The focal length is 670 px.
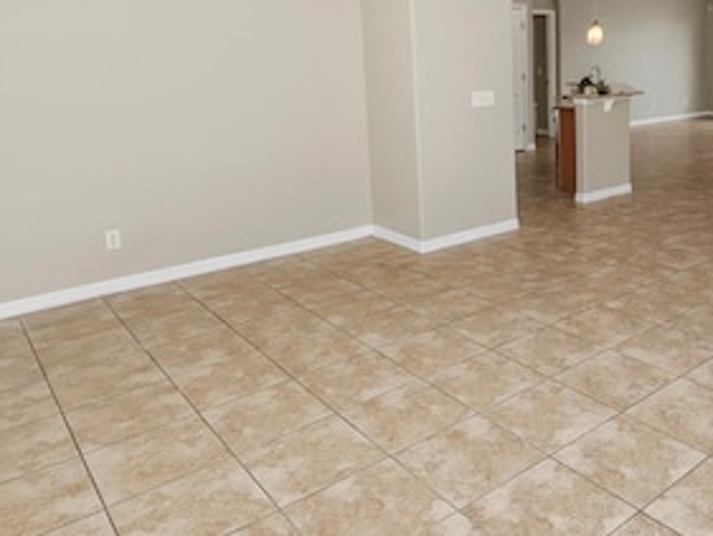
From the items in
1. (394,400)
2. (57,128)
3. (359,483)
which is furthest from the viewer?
(57,128)

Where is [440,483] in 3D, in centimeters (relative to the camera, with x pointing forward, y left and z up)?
(239, -31, -71)

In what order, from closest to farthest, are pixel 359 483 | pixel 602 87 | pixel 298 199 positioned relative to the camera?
pixel 359 483
pixel 298 199
pixel 602 87

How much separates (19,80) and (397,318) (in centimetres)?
244

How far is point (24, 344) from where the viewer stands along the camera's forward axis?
4.06 metres

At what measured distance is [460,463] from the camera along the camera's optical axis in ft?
8.11

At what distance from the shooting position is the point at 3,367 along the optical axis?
381 centimetres

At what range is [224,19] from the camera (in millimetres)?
4501

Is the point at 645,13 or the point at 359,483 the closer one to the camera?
the point at 359,483

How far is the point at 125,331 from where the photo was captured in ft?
13.3

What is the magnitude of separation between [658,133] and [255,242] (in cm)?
780

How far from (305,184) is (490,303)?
1864 millimetres

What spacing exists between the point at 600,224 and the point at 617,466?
128 inches

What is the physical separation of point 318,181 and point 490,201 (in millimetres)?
1293

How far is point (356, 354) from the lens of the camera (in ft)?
11.3

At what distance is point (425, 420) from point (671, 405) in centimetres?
99

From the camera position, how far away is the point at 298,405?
120 inches

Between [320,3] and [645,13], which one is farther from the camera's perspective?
[645,13]

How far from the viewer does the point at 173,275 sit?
482 cm

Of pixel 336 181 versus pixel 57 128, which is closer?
pixel 57 128

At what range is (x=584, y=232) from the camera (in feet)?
16.5

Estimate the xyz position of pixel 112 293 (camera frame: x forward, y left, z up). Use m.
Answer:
(4.66, 1.38, -0.10)

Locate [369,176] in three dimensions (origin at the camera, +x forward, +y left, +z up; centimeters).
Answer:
(529, -13, 73)
